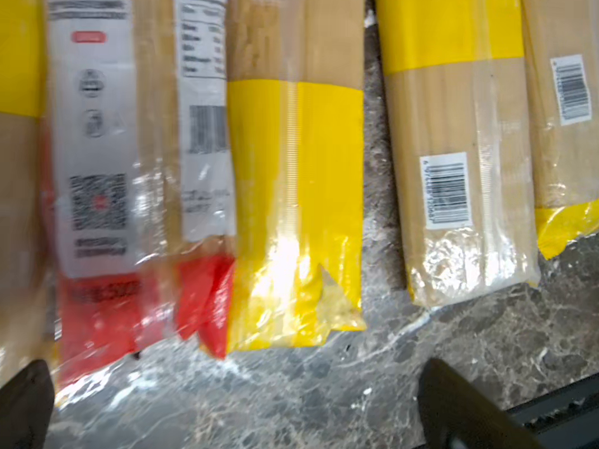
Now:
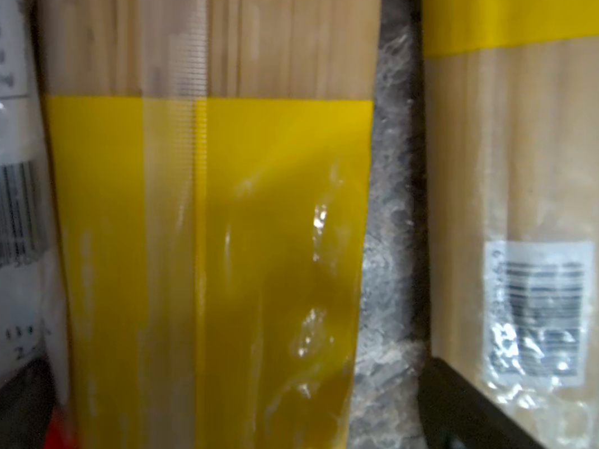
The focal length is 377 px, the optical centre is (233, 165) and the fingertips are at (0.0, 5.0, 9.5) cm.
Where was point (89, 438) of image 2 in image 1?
[249, 238]
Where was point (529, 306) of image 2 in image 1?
[443, 186]
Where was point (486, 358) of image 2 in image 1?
[427, 217]
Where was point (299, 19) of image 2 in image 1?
[332, 54]
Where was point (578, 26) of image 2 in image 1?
[446, 58]
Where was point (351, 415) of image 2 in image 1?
[362, 267]
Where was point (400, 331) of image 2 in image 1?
[384, 222]
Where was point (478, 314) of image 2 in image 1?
[421, 194]
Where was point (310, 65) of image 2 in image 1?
[338, 72]
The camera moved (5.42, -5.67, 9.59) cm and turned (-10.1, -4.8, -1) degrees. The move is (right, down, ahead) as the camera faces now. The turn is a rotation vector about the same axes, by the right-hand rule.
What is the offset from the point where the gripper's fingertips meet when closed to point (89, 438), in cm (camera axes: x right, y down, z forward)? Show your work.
Same point in image 1: (249, 238)
Lens distortion: small
Corrected for the turn = (249, 238) rotated by (10.1, 4.8, 1) degrees = (280, 171)
Parallax in y = 171 - 438 = -267 px
Pixels from centre = 171 - 165 = 6 px
Depth = (focal length * move down - pixels from centre * move ahead) / parallax = (377 * (-5.67) - 6 * 9.59) / (-267) = (-2137.59 - 57.54) / (-267) = -2195.13 / (-267) = 8.2 cm
Right of the camera ≈ -3.1 cm
Down from the camera ≈ 5.6 cm
From the fingertips = (right, down, depth) - fingertips = (-3.1, 5.6, 8.2) - (0.0, 5.0, 9.5) = (-3.1, 0.6, -1.3) cm
Between the fingers? maybe
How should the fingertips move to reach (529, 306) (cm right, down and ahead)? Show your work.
Same point in image 1: (443, 186)
Lens distortion: small
Corrected for the turn = (443, 186) rotated by (10.1, 4.8, 1) degrees = (488, 123)
Parallax in y = 123 - 306 = -183 px
Pixels from centre = 123 - 165 = -42 px
Depth = (focal length * move down - pixels from centre * move ahead) / parallax = (377 * (-5.67) - (-42) * 9.59) / (-183) = (-2137.59 - (-402.78)) / (-183) = -1734.81 / (-183) = 9.5 cm
Right of the camera ≈ 7.5 cm
Down from the camera ≈ 3.3 cm
From the fingertips = (right, down, depth) - fingertips = (7.5, 3.3, 9.5) - (0.0, 5.0, 9.5) = (7.5, -1.7, 0.0) cm
Between the fingers? no
